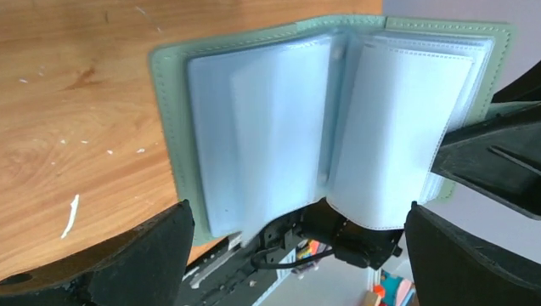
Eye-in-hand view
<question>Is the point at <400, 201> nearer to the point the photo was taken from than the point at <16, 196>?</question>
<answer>Yes.</answer>
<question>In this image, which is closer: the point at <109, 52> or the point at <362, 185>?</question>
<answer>point at <362, 185></answer>
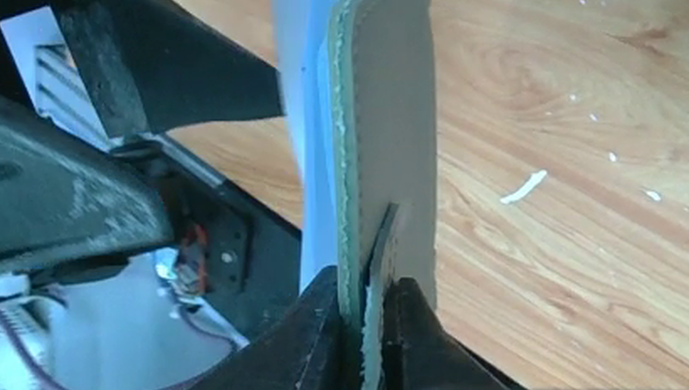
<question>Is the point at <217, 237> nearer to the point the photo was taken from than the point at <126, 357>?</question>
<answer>Yes.</answer>
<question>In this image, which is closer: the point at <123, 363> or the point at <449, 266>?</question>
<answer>point at <449, 266></answer>
